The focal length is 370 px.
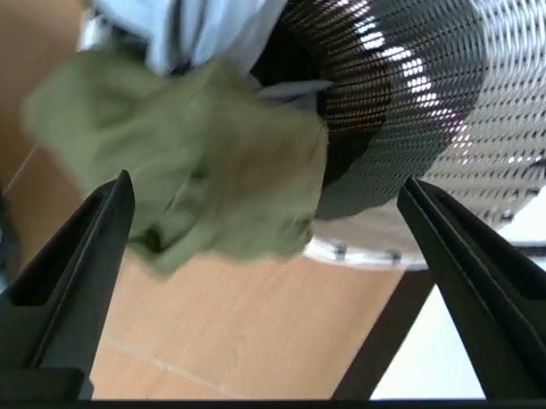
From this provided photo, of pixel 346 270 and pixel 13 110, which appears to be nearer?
pixel 13 110

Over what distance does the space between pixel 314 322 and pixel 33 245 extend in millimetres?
540

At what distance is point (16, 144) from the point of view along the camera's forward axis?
56.0 cm

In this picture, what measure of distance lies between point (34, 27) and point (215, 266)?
495 millimetres

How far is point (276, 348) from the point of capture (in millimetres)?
726

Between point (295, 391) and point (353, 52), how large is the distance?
0.678 m

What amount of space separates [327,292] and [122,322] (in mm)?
397

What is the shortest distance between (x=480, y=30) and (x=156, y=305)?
668 mm

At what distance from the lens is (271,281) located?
0.713 meters

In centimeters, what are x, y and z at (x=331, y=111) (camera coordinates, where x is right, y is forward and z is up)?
(11.3, 73.1, 18.0)

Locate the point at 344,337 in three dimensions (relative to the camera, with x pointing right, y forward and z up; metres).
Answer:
(0.149, 0.786, -0.282)

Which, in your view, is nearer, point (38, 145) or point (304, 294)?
point (38, 145)

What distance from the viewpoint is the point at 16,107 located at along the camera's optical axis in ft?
1.811

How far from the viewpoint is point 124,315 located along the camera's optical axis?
24.88 inches

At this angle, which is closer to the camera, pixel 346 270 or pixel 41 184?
pixel 41 184

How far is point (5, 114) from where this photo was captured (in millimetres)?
549

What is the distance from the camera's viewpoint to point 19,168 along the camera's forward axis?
56.2cm

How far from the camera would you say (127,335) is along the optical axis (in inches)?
25.03

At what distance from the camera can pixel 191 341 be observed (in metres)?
0.676

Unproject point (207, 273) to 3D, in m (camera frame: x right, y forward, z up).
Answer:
(-0.120, 0.671, -0.128)

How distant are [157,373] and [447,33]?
0.748 metres
